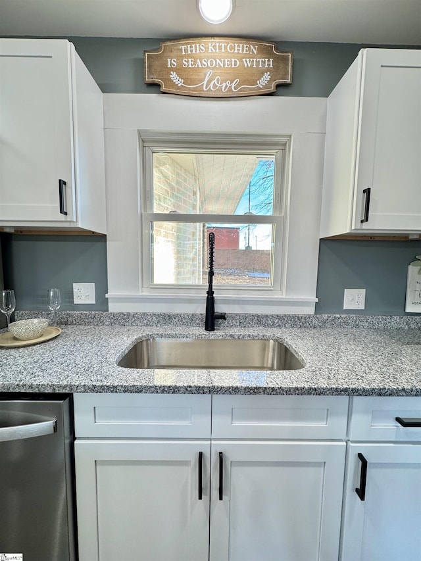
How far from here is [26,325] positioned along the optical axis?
1091mm

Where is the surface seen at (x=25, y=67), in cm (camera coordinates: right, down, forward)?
(-78, -90, 99)

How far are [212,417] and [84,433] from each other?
0.44m

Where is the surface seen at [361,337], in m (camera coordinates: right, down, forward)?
(0.78, 0.30, 1.23)

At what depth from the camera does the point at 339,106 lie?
115 centimetres

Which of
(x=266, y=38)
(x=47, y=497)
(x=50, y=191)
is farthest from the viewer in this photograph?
(x=266, y=38)

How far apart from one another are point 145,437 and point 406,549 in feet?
3.28

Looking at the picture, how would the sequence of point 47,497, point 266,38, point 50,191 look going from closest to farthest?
point 47,497
point 50,191
point 266,38

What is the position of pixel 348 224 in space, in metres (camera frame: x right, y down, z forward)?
(0.64, -0.26, 1.09)

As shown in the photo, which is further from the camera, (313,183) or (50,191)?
(313,183)

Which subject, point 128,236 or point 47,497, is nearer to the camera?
point 47,497

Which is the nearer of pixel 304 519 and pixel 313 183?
pixel 304 519

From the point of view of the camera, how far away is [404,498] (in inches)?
32.1

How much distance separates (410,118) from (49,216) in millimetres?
1637

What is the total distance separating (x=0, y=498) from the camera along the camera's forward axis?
30.3 inches

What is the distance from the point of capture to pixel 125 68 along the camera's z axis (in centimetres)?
127

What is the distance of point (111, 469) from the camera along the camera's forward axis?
0.81 meters

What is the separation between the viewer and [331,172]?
1.24 m

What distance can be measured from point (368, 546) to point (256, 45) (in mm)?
2182

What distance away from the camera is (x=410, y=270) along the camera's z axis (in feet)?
4.44

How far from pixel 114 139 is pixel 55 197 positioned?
1.61 ft

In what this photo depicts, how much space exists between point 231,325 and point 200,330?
0.19m

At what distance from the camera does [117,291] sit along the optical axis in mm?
1368
